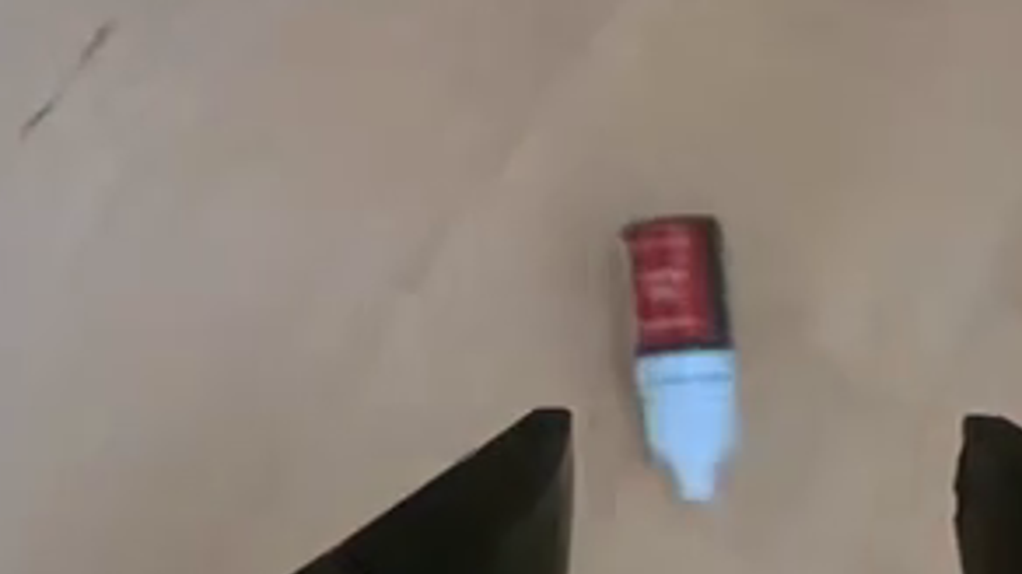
Query: I'd like the real length of the small bottle at 680,288, please. In inches, please.
Result: 2.0 inches
Query: Planning a pinch grasp on the small bottle at 680,288: how wide is it, in inches?
Result: 0.7 inches
